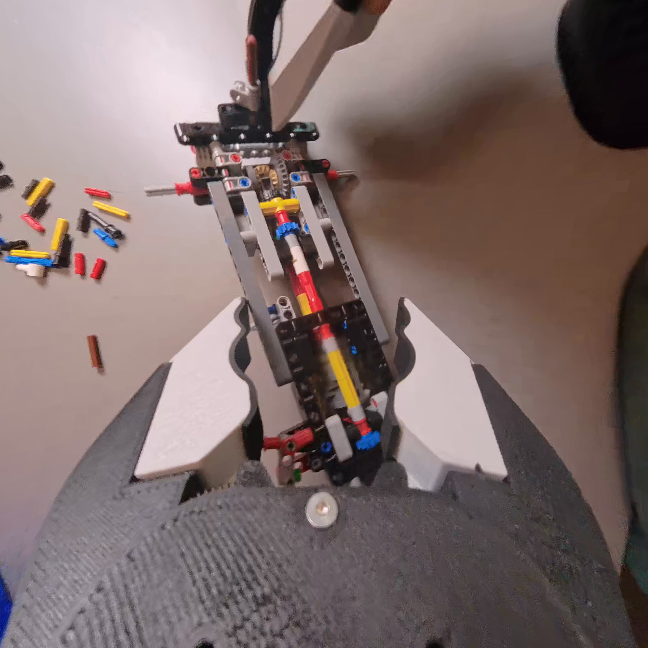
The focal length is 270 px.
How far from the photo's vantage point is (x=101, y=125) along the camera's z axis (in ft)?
0.643

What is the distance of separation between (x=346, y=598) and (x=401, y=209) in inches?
8.45

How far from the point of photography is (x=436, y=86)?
0.660ft

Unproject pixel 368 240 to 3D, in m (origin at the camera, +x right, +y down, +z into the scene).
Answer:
(0.033, -0.063, 0.205)

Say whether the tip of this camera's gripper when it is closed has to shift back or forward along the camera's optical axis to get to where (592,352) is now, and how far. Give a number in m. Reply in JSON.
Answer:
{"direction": "forward", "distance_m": 0.060}

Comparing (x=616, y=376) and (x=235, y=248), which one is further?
(x=616, y=376)

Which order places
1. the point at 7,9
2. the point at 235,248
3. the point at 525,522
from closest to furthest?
the point at 525,522, the point at 235,248, the point at 7,9

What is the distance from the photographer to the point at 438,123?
0.203m

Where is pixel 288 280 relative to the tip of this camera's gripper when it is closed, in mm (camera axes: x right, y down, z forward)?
(-26, -17, 41)

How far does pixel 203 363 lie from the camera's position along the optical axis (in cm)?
8.9

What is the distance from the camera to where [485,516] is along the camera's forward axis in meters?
0.053

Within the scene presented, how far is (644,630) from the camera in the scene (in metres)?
0.219

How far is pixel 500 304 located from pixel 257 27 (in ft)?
0.735

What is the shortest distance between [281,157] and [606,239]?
0.249 metres

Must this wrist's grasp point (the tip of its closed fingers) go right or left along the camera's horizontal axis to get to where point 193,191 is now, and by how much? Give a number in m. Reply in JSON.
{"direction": "left", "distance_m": 0.075}

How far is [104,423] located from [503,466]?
252 millimetres

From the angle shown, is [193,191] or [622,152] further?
[622,152]

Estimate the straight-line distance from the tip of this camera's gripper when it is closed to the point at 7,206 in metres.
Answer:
0.243

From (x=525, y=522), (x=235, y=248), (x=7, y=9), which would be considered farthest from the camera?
(x=7, y=9)

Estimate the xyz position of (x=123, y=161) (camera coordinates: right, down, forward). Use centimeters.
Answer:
(-14.6, -11.8, 19.7)

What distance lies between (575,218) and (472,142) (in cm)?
9.8

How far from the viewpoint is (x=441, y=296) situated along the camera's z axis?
20.8 centimetres

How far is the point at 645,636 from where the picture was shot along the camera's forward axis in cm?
21.9

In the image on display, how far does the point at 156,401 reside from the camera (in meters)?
0.076

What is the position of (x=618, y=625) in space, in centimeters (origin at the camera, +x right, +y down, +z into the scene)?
(4.5, 4.6, 4.1)

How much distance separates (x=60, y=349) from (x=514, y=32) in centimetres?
40.8

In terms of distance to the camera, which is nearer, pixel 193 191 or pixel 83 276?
pixel 193 191
